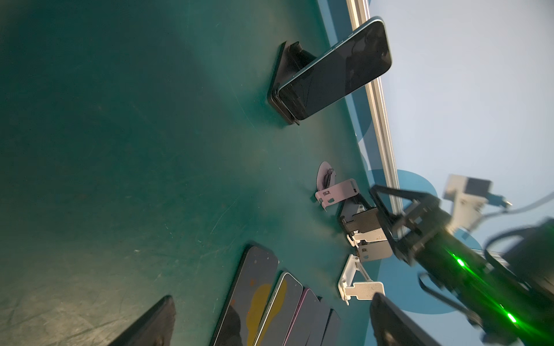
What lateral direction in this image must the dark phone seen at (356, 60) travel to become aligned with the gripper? Left.
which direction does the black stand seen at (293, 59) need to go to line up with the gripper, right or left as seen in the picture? Left.
